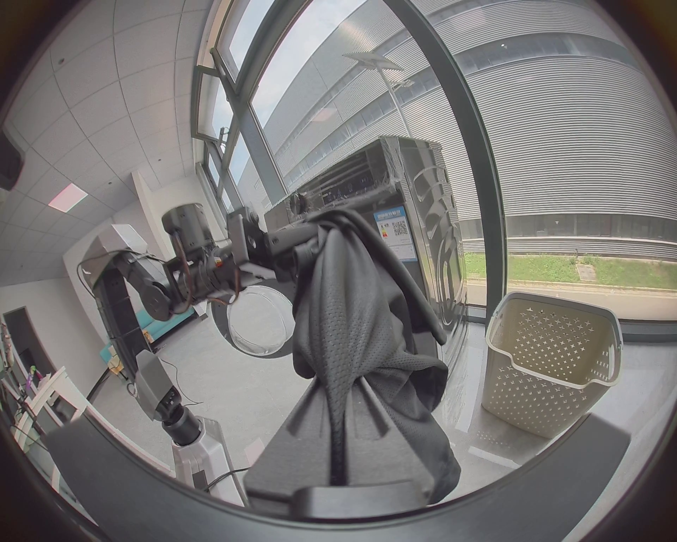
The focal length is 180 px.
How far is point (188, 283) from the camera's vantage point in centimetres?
21.9

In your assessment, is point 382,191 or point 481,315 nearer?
point 382,191

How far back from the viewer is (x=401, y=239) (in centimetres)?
33.3

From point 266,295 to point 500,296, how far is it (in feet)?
2.800

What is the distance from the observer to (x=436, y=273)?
1.232 ft

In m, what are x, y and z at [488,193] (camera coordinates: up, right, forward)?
(0.223, 0.431, 0.411)

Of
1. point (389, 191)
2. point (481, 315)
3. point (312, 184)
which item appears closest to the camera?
point (389, 191)

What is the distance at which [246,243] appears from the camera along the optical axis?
17.7 centimetres

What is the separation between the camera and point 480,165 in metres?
0.393

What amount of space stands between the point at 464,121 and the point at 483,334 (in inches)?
30.01

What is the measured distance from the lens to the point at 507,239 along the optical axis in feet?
1.416

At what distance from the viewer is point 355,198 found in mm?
344

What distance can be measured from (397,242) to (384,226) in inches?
1.62

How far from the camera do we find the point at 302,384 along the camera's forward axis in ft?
2.737

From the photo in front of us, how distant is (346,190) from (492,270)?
20.81 inches

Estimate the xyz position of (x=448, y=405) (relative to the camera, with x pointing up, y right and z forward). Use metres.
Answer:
(-0.443, 0.361, 0.463)

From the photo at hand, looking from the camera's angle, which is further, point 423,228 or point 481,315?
point 481,315
